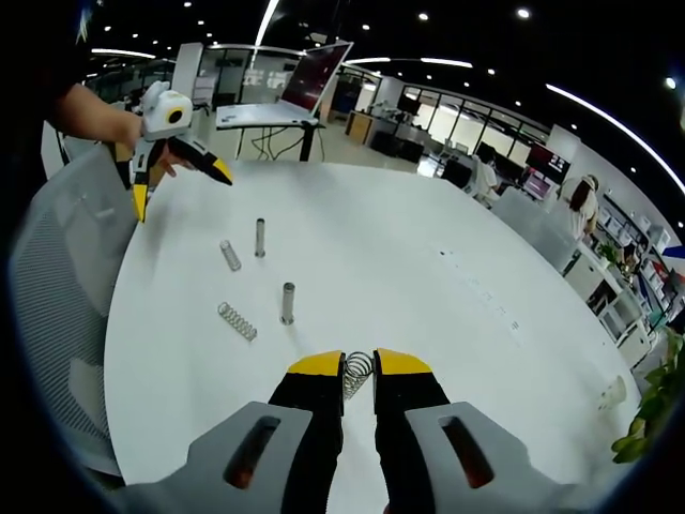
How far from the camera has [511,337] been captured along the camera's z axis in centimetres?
30.2

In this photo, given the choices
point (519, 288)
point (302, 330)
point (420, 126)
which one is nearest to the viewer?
point (302, 330)

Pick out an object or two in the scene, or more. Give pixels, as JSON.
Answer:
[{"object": "spring", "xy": [359, 375]}]

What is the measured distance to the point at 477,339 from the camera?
0.285 m

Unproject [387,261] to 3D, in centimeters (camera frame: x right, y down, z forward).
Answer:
(5.9, 1.7, 37.9)

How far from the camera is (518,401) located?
20.2cm

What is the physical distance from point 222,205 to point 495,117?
6218 mm

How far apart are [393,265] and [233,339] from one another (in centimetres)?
26.9

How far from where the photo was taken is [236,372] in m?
0.174

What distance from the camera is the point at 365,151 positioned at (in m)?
4.530

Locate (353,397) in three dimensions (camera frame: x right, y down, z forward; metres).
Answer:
(0.001, 0.143, 0.188)

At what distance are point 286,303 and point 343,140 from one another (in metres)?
5.133

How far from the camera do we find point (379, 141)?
4.795 meters

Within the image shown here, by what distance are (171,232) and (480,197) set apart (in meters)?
2.758

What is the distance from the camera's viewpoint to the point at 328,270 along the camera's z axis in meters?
0.324

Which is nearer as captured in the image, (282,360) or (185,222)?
(282,360)

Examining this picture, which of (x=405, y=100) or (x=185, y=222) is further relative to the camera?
(x=405, y=100)

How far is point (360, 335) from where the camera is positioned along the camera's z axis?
0.825 ft
